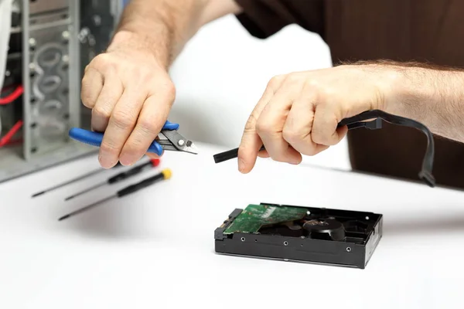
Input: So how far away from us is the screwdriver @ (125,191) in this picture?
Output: 122.1 centimetres.
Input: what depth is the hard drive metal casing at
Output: 104.0 centimetres.
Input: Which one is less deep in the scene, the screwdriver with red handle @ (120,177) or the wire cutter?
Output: The wire cutter.
